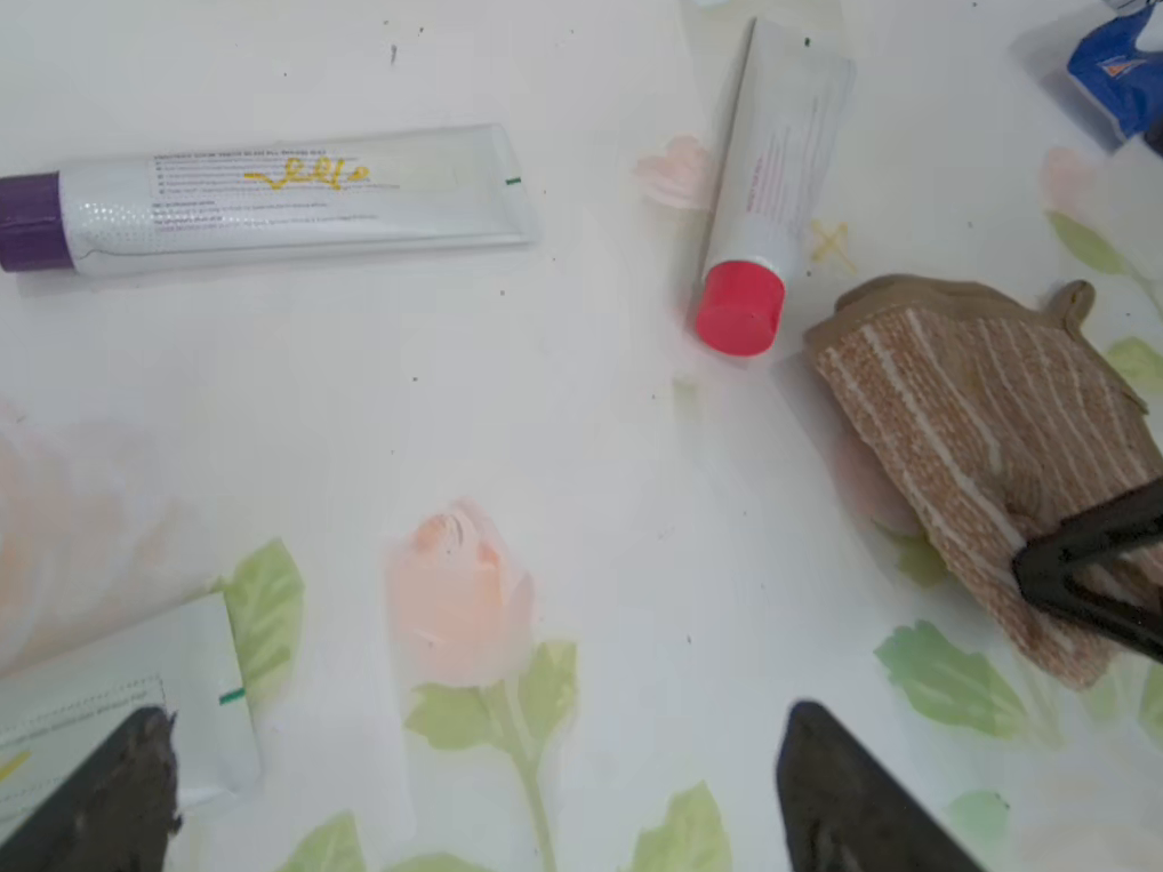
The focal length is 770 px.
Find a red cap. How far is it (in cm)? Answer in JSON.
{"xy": [739, 310], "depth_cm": 26.0}
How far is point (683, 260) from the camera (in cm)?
28.8
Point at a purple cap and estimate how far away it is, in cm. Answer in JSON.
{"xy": [29, 223], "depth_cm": 22.6}
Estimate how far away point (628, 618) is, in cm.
23.6
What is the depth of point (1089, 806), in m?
0.25
